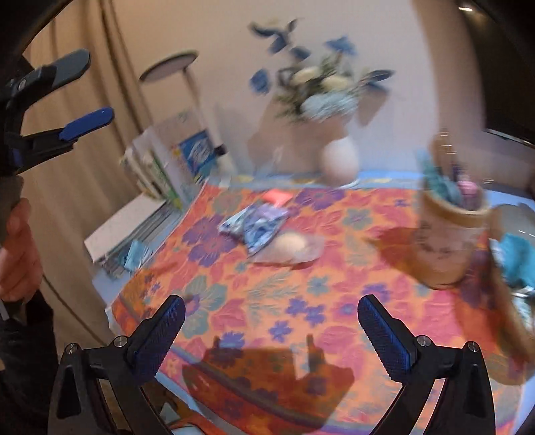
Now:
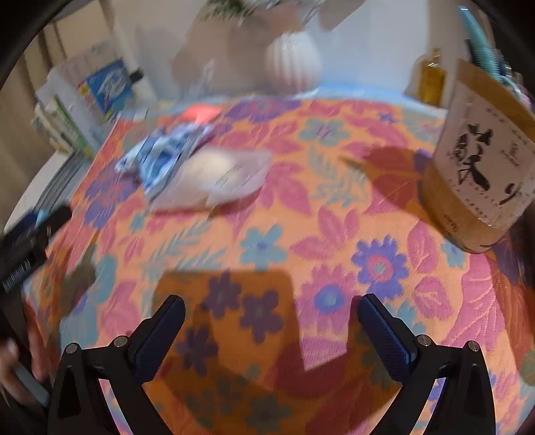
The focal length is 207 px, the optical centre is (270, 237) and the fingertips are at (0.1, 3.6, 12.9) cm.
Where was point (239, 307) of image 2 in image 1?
[304, 312]
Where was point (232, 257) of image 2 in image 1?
[303, 289]
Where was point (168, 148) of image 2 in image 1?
[265, 225]
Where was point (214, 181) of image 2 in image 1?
[295, 251]
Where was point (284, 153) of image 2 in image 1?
[332, 234]
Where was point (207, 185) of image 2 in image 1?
[291, 253]
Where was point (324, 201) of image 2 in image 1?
[351, 264]
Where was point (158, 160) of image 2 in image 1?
[257, 231]
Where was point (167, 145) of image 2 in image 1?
[264, 223]
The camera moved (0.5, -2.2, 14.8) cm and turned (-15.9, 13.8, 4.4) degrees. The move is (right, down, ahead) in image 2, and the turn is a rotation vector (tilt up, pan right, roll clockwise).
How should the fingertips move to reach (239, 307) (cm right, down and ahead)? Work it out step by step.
In image 1: (304, 312)
Lens distortion: too large to triangulate
Depth by eye ≈ 12.0 cm
Right of the camera ≈ -1.9 cm
Down from the camera ≈ 4.3 cm
Offset = (right, down, depth) - fingertips = (-1.9, 4.3, 12.0) - (0.1, 3.6, 12.9) = (-2.0, 0.7, -0.9) cm
Is that point where the fingertips would close? yes
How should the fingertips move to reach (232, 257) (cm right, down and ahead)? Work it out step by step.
In image 1: (303, 289)
Lens distortion: too large to triangulate
Depth by eye ≈ 13.9 cm
Right of the camera = (x - centre x) * depth / focal length = (232 - 270) * 13.9 / 207 = -2.6 cm
Down from the camera = (y - centre y) * depth / focal length = (257 - 237) * 13.9 / 207 = 1.3 cm
Offset = (right, down, depth) - fingertips = (-2.6, 1.3, 13.9) - (0.1, 3.6, 12.9) = (-2.7, -2.3, 1.0) cm
Is that point where the fingertips would close? no
